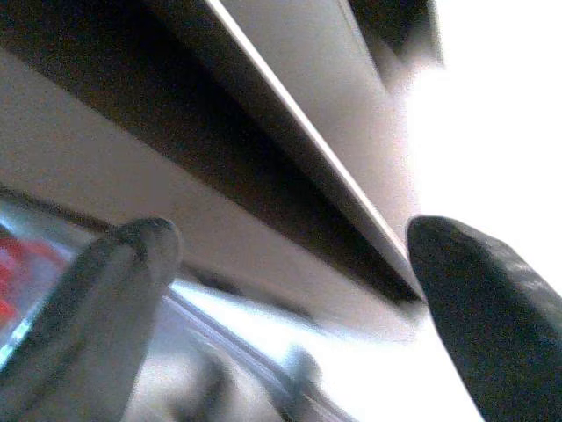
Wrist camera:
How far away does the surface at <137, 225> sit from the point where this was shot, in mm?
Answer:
It's about 75 mm away.
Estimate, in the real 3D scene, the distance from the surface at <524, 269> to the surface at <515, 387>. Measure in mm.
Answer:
That's roughly 21 mm.
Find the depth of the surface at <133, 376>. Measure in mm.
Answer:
Its depth is about 66 mm.
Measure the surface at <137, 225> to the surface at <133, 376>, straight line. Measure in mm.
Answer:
Looks like 29 mm.
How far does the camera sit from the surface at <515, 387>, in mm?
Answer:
The surface at <515, 387> sits about 63 mm away.
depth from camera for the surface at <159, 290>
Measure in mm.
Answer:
Depth: 77 mm.
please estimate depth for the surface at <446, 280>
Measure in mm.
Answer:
I'd say 81 mm.
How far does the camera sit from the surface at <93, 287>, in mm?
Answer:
Depth: 62 mm.
